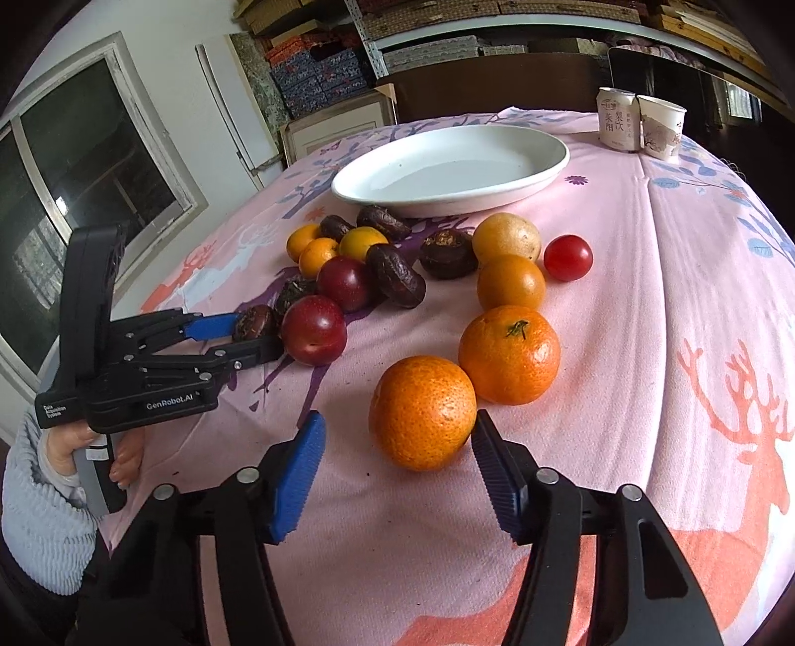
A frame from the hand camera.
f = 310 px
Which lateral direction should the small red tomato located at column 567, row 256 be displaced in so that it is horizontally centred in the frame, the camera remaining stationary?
Left
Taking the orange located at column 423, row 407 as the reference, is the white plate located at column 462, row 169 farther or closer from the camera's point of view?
Farther
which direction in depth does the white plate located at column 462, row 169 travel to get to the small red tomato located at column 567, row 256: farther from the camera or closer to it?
Closer
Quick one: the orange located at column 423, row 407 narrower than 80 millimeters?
Yep
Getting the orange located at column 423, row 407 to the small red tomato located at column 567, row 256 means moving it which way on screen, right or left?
Right
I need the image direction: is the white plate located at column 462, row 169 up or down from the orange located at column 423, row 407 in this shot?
Up
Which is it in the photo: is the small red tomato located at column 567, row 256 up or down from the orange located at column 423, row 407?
Up
